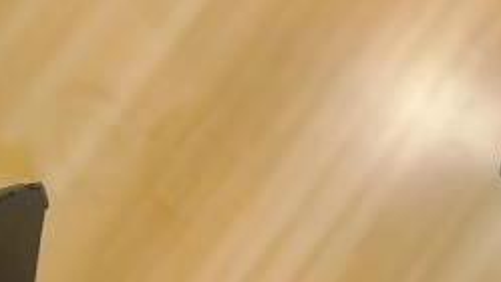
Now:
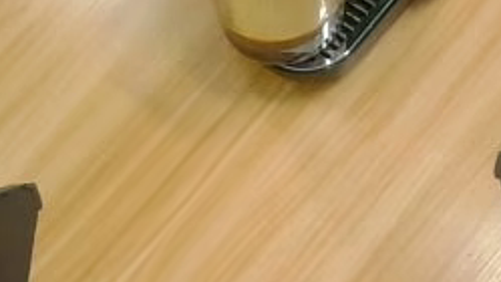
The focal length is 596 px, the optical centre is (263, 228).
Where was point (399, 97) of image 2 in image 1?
out of view
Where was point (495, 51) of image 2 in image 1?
out of view
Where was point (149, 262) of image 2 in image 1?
out of view
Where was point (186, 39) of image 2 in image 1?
out of view
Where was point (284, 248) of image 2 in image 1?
[90, 35]
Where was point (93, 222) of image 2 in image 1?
out of view
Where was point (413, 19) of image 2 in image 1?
out of view
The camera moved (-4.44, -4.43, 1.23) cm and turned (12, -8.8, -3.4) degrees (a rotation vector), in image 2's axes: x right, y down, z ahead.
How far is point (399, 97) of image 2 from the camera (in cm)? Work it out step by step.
Match in image 1: out of view, so can't triangulate
Depth by eye ≈ 31.7 cm
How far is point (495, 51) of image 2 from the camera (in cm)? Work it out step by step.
Match in image 1: out of view, so can't triangulate
Depth by eye ≈ 31.8 cm
